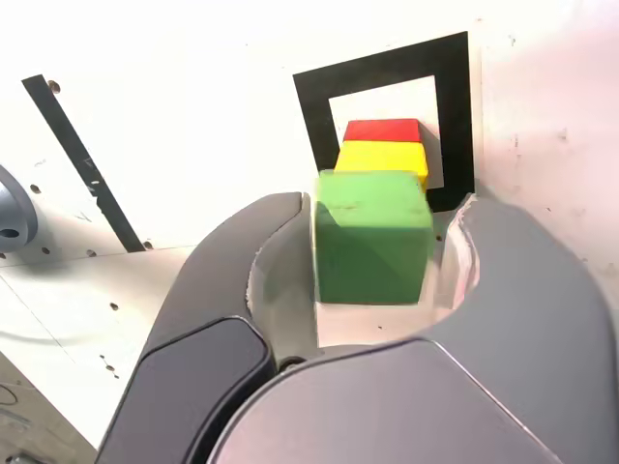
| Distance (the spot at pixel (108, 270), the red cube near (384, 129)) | 28.7cm |
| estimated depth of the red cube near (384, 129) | 21.1cm |
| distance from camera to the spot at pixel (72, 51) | 24.4cm |
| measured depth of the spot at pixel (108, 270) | 35.4cm |
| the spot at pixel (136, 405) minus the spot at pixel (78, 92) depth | -19.7cm |
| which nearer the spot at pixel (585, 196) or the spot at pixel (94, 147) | The spot at pixel (585, 196) |
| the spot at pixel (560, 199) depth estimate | 23.4cm |
